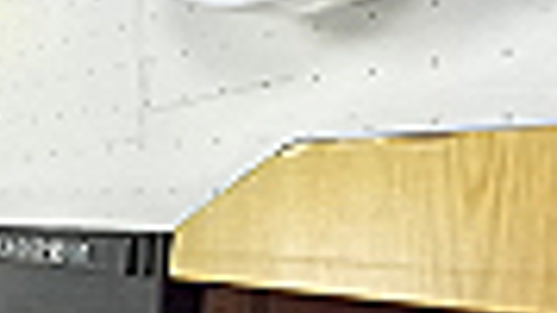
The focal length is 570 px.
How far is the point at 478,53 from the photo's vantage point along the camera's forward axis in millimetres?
209

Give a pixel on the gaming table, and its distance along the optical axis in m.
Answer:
(334,109), 0.232 m

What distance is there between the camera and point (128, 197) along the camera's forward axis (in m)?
0.279

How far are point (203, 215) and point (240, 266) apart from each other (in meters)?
0.030

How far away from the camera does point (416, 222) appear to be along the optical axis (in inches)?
7.85

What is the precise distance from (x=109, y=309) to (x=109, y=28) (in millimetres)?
156

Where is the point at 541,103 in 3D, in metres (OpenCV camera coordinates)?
(0.083, -0.017, 0.195)

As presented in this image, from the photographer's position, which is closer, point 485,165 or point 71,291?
point 485,165

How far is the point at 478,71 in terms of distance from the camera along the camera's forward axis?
0.208 m

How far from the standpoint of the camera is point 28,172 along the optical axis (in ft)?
1.070

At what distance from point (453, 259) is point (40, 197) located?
0.763 feet

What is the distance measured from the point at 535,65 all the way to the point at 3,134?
301mm

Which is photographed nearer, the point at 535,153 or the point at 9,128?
the point at 535,153

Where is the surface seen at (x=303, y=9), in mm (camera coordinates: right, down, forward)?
(9, -58, 229)

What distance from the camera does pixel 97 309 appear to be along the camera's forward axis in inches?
10.90

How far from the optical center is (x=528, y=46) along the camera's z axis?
0.201 m

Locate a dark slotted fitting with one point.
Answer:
(53, 284)

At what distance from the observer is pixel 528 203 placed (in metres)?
0.178

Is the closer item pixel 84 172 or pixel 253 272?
pixel 253 272
